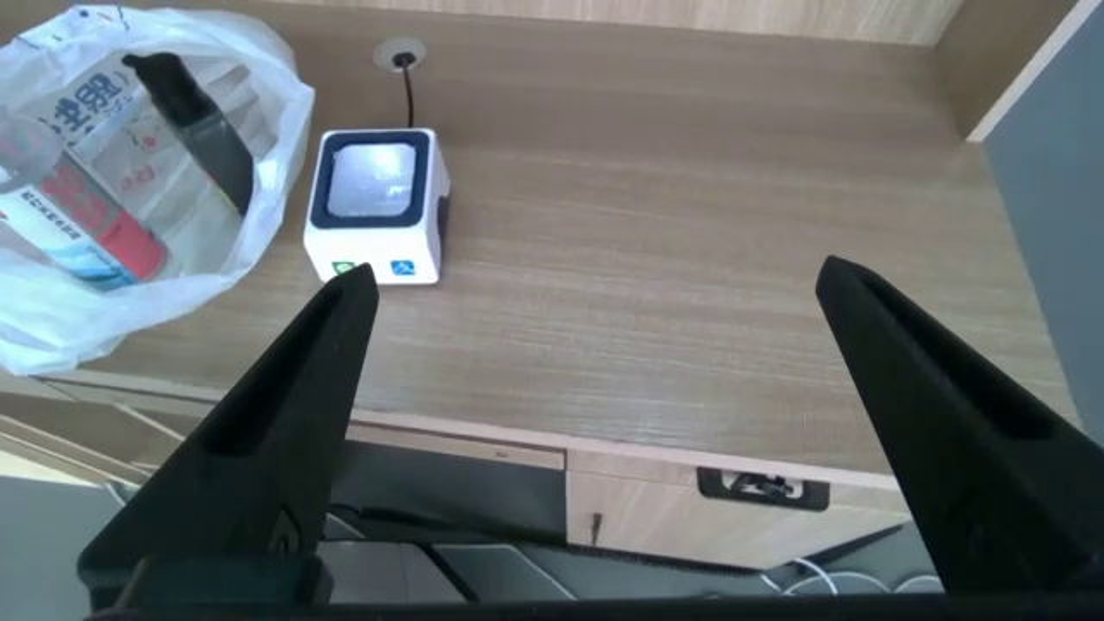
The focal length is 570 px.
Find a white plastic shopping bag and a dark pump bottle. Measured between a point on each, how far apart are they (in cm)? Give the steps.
White plastic shopping bag: pixel (173, 297), depth ≈ 41.0 cm
Dark pump bottle: pixel (190, 128), depth ≈ 42.2 cm
Gap across the image ≈ 12.8 cm
Depth gap = 42.2 - 41.0 = 1.2 cm
Distance = sqrt(gap across the image^2 + depth gap^2) = sqrt(12.8^2 + 1.2^2) = 12.9 cm
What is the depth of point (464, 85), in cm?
58.8
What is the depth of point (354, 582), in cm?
99.6
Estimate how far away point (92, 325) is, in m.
0.402
